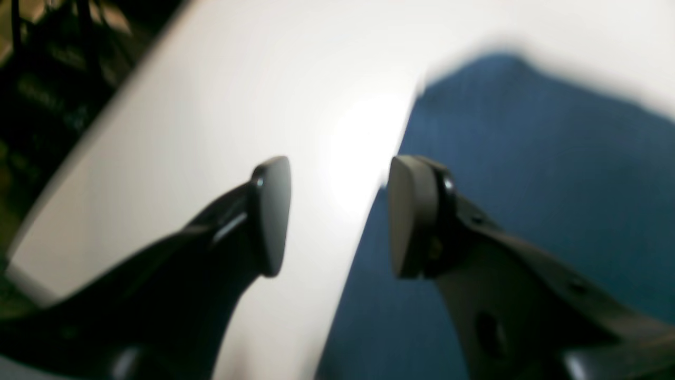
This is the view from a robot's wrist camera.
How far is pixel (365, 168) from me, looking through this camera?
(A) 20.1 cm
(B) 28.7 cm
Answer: (B)
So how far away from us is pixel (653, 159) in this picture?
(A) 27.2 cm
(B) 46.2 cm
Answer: (A)
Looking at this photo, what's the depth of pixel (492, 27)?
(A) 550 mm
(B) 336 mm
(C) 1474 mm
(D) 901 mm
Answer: (B)
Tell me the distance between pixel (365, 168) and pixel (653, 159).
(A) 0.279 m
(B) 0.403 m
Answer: (A)
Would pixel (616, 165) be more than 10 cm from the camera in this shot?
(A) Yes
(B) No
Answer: (A)
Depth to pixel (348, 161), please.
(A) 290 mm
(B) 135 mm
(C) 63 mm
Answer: (A)
